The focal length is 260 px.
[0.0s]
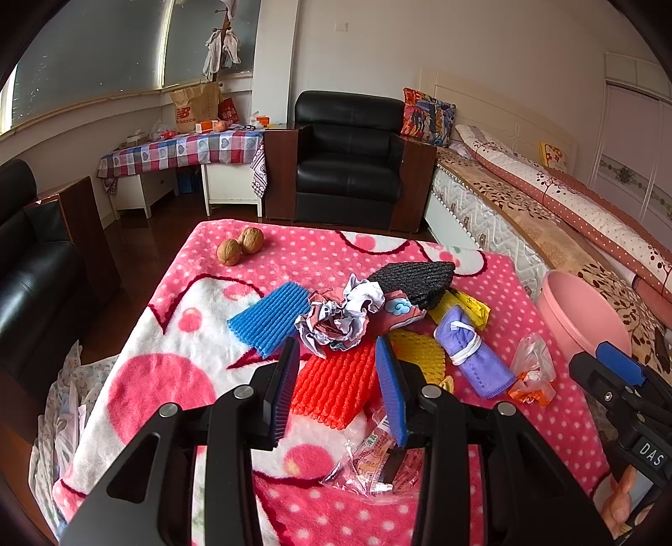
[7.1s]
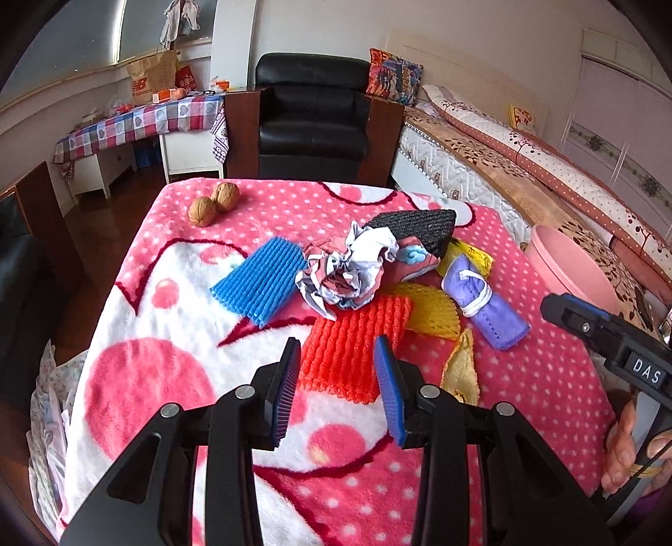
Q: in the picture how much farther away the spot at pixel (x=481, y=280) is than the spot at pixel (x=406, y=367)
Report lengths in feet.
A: 0.4
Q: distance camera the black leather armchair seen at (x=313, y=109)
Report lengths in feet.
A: 4.5
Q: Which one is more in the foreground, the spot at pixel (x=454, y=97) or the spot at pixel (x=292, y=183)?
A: spot at pixel (x=292, y=183)
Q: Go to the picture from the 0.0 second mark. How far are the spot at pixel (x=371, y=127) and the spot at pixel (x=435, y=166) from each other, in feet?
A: 1.9
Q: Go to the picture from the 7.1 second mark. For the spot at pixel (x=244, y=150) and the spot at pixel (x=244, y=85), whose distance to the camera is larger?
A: spot at pixel (x=244, y=85)
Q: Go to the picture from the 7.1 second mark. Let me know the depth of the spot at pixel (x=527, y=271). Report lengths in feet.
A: 0.9
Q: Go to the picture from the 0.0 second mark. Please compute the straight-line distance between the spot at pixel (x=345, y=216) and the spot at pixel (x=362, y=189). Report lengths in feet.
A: 0.6
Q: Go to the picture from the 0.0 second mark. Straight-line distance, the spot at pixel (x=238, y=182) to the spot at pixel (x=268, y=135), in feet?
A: 1.1
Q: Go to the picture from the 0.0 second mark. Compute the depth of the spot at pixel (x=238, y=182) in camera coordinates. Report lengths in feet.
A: 4.4
